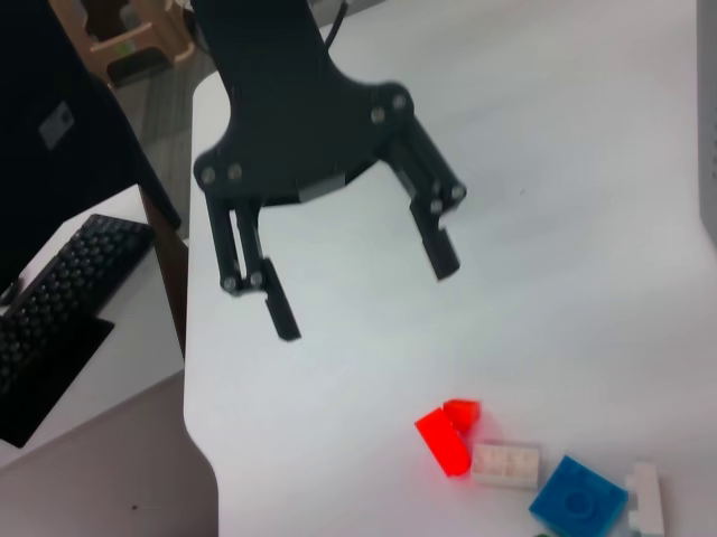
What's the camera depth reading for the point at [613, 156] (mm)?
429 millimetres.
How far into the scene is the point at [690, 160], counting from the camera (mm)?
406 millimetres.
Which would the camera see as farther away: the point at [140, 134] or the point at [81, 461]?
The point at [140, 134].
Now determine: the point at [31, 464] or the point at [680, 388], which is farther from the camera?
The point at [31, 464].
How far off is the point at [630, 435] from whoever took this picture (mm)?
323 millimetres.
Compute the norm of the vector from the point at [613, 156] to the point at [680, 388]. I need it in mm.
164 millimetres.
